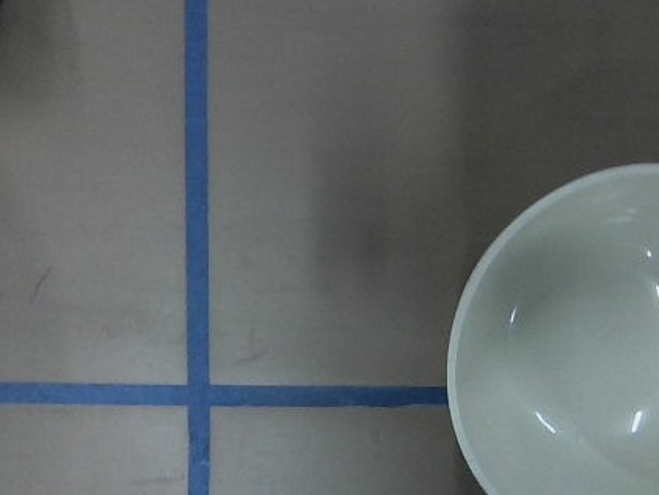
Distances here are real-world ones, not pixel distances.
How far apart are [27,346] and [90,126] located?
0.355ft

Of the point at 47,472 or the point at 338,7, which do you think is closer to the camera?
the point at 338,7

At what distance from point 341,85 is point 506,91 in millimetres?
76

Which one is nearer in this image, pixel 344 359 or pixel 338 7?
pixel 338 7

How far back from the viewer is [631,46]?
13.11 inches

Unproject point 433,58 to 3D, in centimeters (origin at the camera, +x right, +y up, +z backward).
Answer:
(4.8, 8.6, -33.6)

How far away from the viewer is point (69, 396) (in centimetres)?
36.1

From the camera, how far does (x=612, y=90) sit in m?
0.336

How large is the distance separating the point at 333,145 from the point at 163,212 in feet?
0.278

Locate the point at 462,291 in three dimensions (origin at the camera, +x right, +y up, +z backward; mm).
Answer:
(64, -21, -351)

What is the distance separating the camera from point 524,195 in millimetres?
344

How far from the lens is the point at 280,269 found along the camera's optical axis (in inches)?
13.83

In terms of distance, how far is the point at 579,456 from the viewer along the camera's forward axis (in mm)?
357

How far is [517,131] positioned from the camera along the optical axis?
0.340m

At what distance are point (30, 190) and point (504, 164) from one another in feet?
0.718

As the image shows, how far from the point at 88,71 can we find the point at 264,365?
6.14 inches

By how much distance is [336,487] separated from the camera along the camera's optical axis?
365mm

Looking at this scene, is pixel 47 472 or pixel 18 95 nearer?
pixel 18 95

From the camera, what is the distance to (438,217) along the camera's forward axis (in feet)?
1.136

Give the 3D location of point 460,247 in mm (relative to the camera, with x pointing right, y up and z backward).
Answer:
(63, 0, -349)

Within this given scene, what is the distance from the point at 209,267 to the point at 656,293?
216 millimetres
